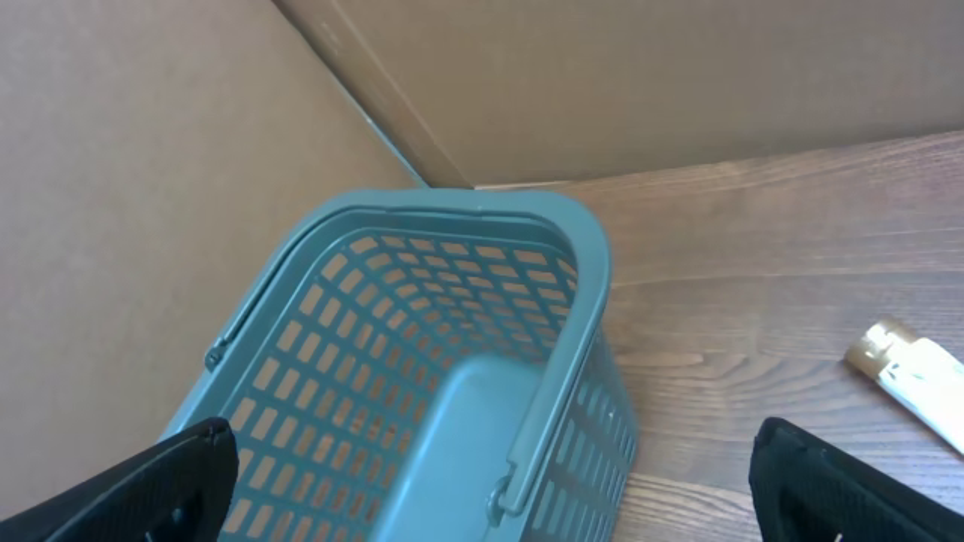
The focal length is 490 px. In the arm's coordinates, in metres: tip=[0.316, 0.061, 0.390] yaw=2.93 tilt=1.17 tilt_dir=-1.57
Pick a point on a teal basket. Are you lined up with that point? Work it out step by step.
Teal basket: at (591, 279)
Spot straight below the gripper: below the image
Error right in the image: about 0.004 m
Error up in the image: about 0.120 m
Image right, in the arm's axes = (cos(yaw), sin(yaw)) = (cos(2.93), sin(2.93)) = (-0.978, 0.210)
Image up, in the arm's axes = (-sin(yaw), cos(yaw)) = (-0.210, -0.978)
Move = error right * image right + error up * image up = 0.004 * (-0.978, 0.210) + 0.120 * (-0.210, -0.978) = (-0.029, -0.117) m
Goal = tip + move = (0.316, 0.061) + (-0.029, -0.117) = (0.287, -0.056) m
Length of the move = sqrt((-0.029)^2 + (-0.117)^2) = 0.121 m
Lined up (within 0.02 m)? 0.121 >= 0.02, so no
